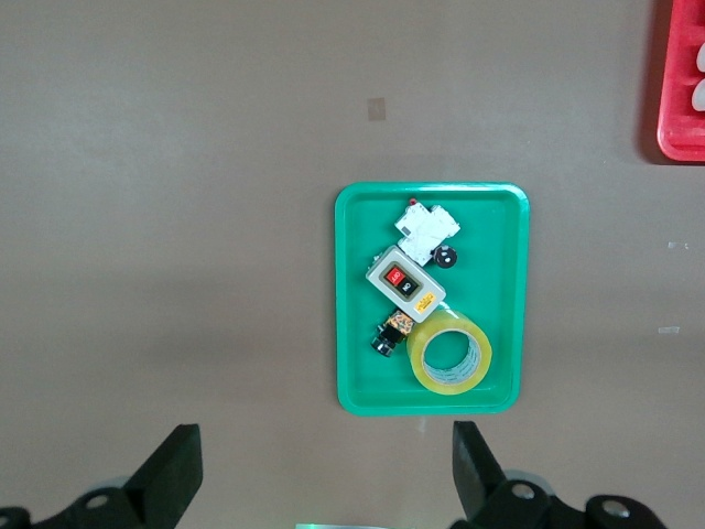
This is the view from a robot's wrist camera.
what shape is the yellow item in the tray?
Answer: It's a round ring with a hole through the middle.
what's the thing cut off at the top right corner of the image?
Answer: a red tray
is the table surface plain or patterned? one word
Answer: Plain
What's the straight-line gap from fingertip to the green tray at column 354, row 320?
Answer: 45.0 cm
